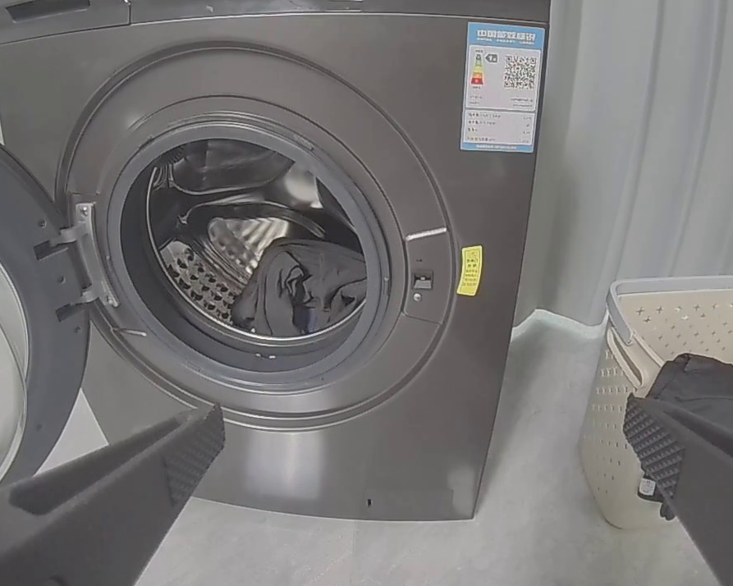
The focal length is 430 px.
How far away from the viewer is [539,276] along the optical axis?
1067mm

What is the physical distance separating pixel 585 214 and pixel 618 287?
1.322ft

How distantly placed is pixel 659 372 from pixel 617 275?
0.688m

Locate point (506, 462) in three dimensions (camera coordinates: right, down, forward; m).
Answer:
(0.252, 0.325, 0.767)

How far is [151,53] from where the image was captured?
334 millimetres

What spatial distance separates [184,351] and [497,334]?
1.226 ft

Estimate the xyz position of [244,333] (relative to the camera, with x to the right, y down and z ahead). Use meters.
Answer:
(-0.169, 0.059, 0.593)

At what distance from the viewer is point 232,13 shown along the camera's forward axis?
0.303m

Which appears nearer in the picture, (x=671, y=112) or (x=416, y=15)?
(x=416, y=15)

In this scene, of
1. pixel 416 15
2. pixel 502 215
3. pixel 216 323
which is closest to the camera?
pixel 416 15

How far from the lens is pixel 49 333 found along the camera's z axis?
0.429 metres

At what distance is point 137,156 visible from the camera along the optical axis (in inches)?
15.39

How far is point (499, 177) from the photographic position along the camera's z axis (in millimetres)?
359

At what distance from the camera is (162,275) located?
544 mm

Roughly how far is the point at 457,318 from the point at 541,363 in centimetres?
64.8

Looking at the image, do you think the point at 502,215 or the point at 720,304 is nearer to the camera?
the point at 502,215

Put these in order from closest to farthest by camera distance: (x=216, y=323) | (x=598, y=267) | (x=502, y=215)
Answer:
(x=502, y=215)
(x=216, y=323)
(x=598, y=267)

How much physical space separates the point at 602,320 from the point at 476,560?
0.733m

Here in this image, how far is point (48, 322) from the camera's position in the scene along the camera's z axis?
425 mm

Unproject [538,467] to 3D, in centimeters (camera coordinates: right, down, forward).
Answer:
(30.6, 33.5, 74.7)

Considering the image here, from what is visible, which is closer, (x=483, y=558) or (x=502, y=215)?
(x=502, y=215)

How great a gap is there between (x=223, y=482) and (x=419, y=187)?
1.833 ft

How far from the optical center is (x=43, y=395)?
44.2 centimetres
